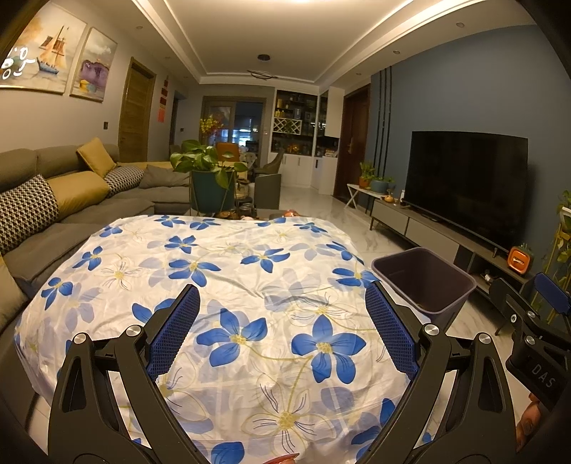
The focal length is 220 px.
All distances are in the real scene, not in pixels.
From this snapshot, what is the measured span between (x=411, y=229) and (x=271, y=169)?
2737 millimetres

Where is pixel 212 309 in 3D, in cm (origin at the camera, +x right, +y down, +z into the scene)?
(-10.5, 12.2, 29.5)

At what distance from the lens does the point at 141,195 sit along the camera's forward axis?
5.129ft

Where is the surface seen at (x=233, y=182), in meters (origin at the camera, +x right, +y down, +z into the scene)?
(-0.181, -0.164, 0.771)

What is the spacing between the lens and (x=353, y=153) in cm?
386.0

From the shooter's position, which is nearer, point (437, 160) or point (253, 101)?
point (437, 160)

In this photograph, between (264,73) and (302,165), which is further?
(302,165)

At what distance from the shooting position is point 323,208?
336.1 cm

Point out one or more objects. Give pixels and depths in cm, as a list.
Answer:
- grey sofa [113,212]: 108.2 cm
- large TV [468,185]: 128.7 cm
- potted plant [202,171]: 69.6 cm
- dark purple trash bin [426,282]: 53.4 cm

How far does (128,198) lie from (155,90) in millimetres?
2609

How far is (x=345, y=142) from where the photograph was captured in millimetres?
4161

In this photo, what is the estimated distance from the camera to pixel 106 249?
1.181 ft

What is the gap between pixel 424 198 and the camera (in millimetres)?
1868

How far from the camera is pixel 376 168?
303.5cm

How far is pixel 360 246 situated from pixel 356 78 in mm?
3246

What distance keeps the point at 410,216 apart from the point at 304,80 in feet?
13.475

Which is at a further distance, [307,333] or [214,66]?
[214,66]

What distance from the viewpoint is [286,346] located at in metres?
0.247
